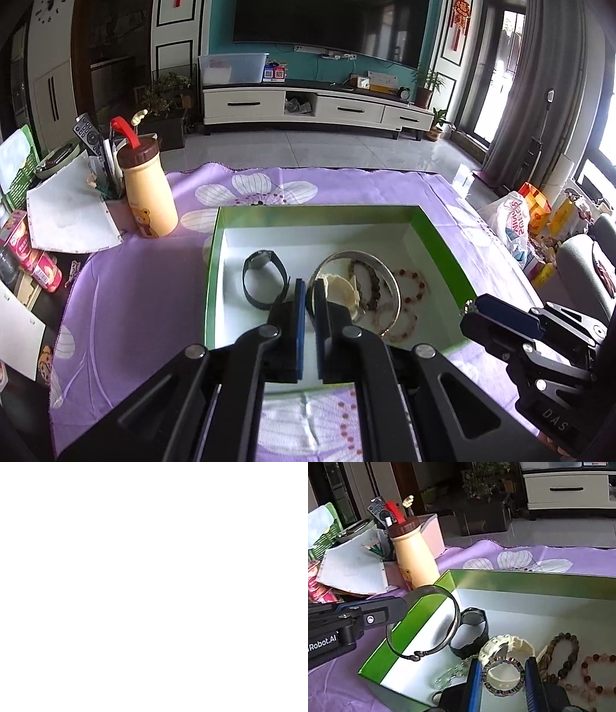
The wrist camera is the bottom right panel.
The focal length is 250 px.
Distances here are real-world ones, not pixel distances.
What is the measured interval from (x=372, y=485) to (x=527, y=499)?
6.227ft

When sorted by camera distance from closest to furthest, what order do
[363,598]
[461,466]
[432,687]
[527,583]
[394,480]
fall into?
[432,687] < [527,583] < [363,598] < [394,480] < [461,466]

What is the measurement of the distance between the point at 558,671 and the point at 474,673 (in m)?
0.20

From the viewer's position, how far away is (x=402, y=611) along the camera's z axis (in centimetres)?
19.8

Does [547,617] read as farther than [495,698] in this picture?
Yes

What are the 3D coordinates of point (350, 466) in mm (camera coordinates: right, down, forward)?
(-1440, -1484, 2678)

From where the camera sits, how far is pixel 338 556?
0.55 meters

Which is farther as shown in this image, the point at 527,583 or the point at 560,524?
the point at 560,524

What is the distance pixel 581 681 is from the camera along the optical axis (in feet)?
0.78

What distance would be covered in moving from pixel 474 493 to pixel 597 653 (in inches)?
75.56

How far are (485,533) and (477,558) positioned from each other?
1.37 meters

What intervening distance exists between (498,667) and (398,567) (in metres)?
0.41

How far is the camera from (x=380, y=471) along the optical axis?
8.374 feet

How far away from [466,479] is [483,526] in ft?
1.44

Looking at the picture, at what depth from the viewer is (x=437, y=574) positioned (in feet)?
1.66

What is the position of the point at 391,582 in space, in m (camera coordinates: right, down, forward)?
(-0.154, -0.011, 0.542)

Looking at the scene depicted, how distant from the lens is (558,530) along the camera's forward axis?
161.7cm

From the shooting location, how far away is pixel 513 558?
0.51 metres

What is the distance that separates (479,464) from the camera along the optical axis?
6.107 ft

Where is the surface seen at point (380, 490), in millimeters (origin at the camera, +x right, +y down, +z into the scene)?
(-982, -1115, 2720)

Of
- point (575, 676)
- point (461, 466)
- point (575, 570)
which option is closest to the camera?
point (575, 676)

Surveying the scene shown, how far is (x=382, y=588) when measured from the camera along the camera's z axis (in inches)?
19.07

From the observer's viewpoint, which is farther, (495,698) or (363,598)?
(363,598)
